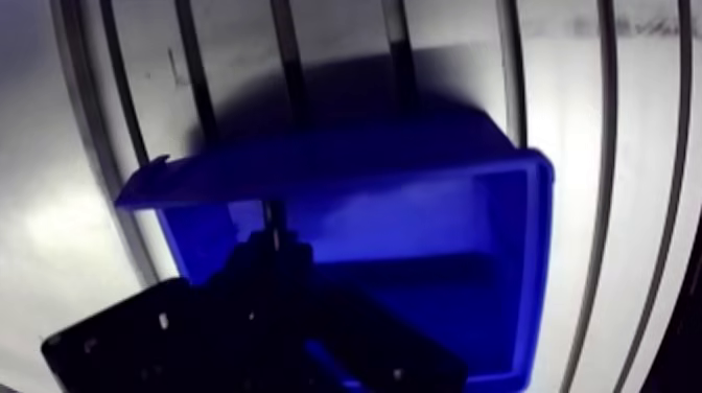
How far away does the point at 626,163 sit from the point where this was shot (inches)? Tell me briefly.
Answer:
From where the picture was taken, the point at 626,163 is about 6.6 inches away.
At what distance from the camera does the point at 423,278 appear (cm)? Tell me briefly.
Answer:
The estimated depth of the point at 423,278 from the camera is 20.6 centimeters.
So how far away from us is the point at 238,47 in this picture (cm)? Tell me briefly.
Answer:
The camera sees the point at 238,47 at a depth of 17.3 centimeters.
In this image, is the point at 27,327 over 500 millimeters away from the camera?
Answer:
no
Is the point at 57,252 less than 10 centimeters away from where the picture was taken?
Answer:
no
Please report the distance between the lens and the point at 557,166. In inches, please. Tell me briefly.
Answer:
Along the camera's viewing axis, the point at 557,166 is 6.9 inches out.
